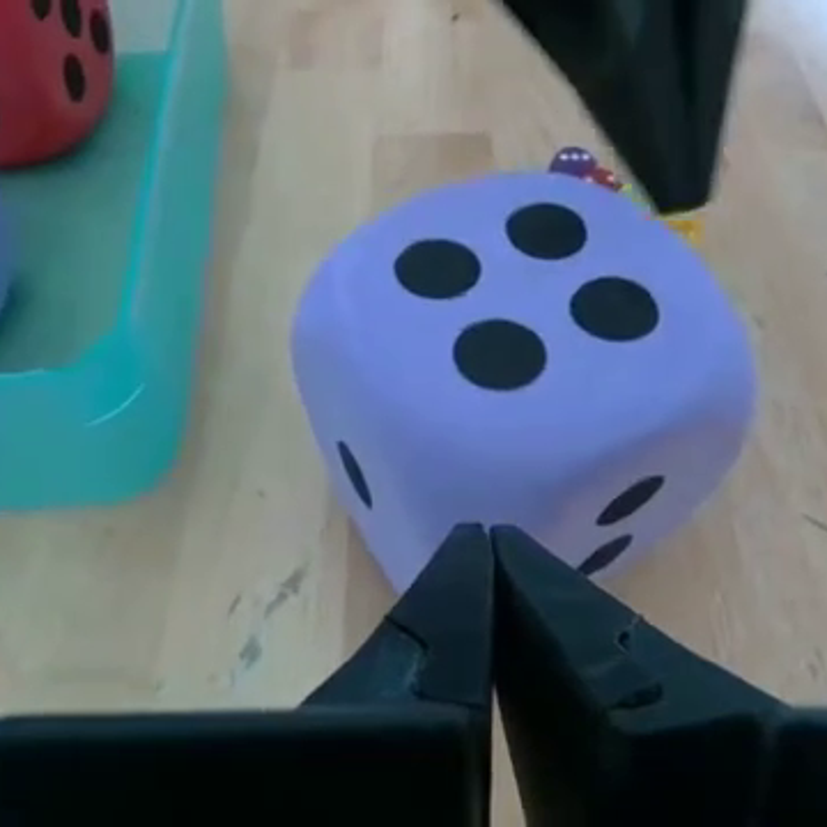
1. Of the purple-blue die at column 527, row 357 and the red die at column 5, row 60, is the red die at column 5, row 60 the one that isn't nearer the camera?
Yes.
2. If this photo were flipped horizontally, which side of the purple-blue die at column 527, row 357 would the red die at column 5, row 60 appear on, right or left?
Right.
3. Quick one: tapping the purple-blue die at column 527, row 357 to move it farther from the red die at column 5, row 60. right or left side, as seen in the image?
Left.
4. If you index the photo as a matrix with rows counted from the top, does the red die at column 5, row 60 sit in a later row than the purple-blue die at column 527, row 357?
No.
5. If this photo were rotated 180 degrees, which would then sit nearer the bottom edge, the purple-blue die at column 527, row 357 or the red die at column 5, row 60?
The red die.
